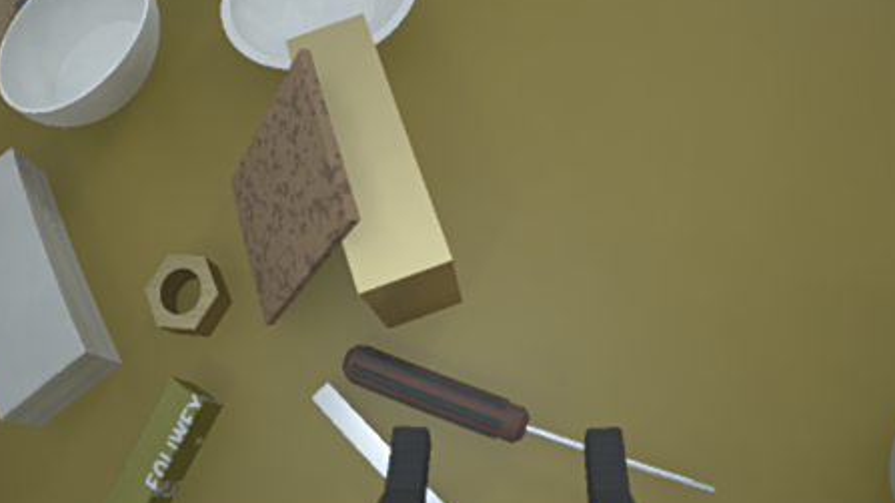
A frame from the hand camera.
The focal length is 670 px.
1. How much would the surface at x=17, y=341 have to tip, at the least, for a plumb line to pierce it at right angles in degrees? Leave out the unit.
0
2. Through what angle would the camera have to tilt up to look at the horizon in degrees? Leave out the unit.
72
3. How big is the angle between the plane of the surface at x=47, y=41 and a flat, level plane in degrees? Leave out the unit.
63
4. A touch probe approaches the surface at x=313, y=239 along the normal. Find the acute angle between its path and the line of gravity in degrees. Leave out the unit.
53
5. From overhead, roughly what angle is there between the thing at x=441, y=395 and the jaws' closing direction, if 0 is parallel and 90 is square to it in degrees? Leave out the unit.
20
